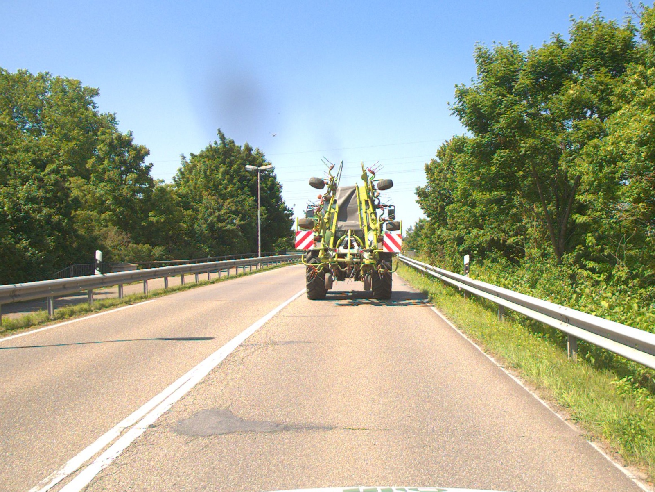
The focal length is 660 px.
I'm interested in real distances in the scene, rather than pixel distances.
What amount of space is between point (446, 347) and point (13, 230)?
1944cm

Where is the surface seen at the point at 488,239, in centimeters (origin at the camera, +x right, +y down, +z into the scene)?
(817, -31, 3329)

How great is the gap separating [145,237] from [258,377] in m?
37.6

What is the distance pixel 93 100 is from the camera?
209 feet

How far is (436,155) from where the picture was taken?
155ft

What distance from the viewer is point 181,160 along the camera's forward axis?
62.5 m

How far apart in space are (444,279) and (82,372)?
44.0 ft

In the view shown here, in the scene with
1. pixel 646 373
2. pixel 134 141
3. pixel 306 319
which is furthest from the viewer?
pixel 134 141

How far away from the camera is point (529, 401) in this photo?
641cm

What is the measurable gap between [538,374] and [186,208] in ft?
151

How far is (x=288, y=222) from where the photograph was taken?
71.5m

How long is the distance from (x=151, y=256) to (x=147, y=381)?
35.9m

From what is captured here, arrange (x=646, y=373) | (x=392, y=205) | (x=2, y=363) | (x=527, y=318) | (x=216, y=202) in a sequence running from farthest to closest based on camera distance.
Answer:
(x=216, y=202)
(x=392, y=205)
(x=527, y=318)
(x=2, y=363)
(x=646, y=373)

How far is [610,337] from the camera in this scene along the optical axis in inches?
265

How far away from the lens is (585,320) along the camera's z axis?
288 inches

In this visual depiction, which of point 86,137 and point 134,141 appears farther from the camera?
point 86,137

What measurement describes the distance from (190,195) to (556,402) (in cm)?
5162

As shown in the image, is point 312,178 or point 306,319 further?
point 312,178

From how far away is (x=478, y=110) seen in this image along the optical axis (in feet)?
67.3

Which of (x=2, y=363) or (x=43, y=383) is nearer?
(x=43, y=383)

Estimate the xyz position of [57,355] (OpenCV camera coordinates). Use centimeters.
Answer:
(-359, 139, 898)

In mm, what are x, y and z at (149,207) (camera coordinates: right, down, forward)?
(-11545, -2401, 43611)

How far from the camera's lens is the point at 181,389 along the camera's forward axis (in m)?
6.87
